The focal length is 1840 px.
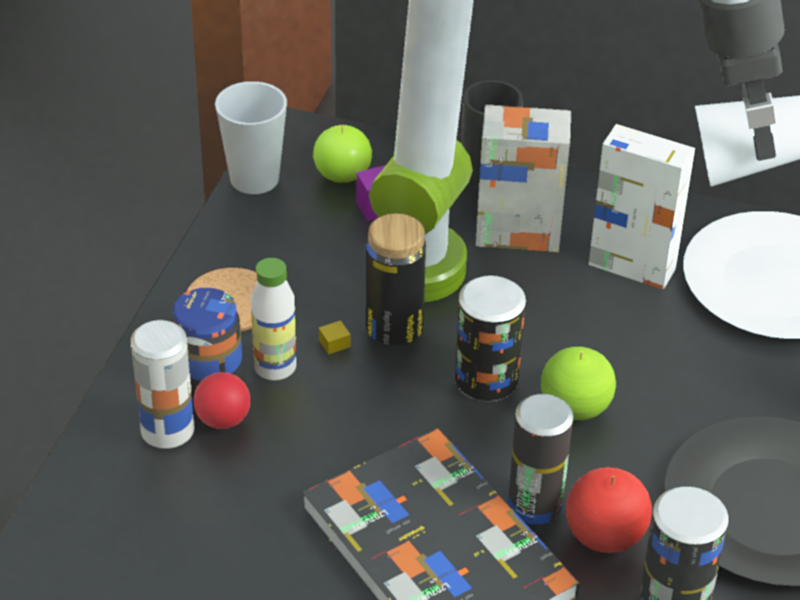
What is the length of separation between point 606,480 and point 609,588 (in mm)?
101

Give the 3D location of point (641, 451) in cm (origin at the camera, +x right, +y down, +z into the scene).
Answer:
(24.3, 15.2, 184.9)

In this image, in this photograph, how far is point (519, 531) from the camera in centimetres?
174.0

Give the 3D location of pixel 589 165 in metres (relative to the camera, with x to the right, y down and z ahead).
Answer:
(0.262, -0.186, 2.538)

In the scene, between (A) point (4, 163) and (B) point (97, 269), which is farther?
(A) point (4, 163)

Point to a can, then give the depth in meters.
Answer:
(162, 384), 1.773 meters

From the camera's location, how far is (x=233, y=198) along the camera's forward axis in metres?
2.13

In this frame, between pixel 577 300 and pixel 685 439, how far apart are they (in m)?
0.23

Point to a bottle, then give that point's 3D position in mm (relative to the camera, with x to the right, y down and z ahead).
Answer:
[273, 321], at (-128, 22, 1856)

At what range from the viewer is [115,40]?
150.46 inches

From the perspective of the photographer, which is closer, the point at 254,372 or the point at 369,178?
the point at 254,372

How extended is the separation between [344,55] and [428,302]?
64.8cm

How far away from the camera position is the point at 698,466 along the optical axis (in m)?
1.82

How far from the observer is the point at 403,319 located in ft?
6.31

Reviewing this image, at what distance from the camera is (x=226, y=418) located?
6.000ft

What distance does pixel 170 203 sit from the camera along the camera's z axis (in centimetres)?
344.0

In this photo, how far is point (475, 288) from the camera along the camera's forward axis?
6.042 ft

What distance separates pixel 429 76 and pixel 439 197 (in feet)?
0.48

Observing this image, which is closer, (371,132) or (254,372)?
(254,372)
